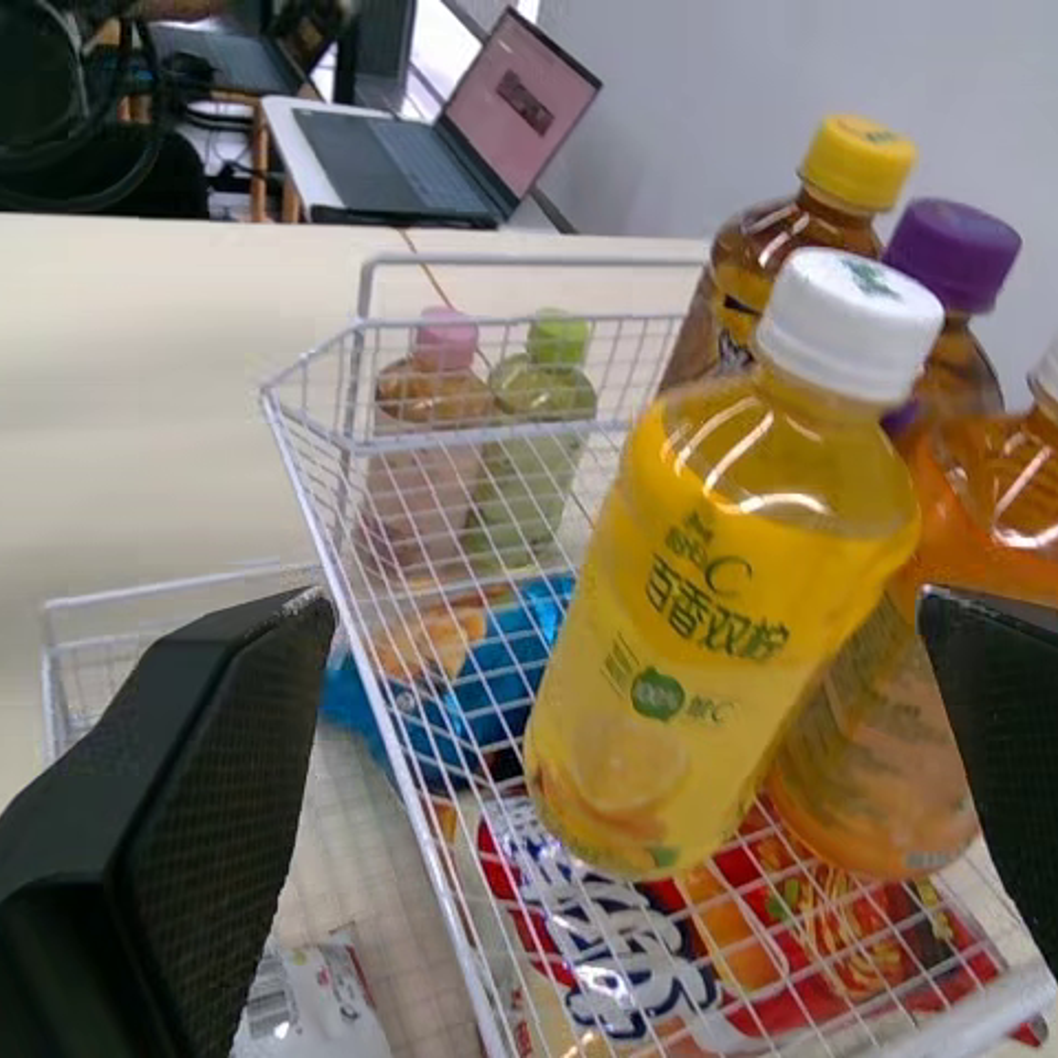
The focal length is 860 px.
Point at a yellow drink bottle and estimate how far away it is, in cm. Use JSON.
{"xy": [761, 516], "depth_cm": 16.6}
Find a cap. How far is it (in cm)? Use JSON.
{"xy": [849, 325], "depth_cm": 15.4}
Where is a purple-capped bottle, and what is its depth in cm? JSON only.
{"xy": [951, 247], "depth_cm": 22.0}
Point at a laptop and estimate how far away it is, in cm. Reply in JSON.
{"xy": [446, 155], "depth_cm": 134.5}
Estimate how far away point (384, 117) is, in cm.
140.2
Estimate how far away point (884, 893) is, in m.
0.306
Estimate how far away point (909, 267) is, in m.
0.231
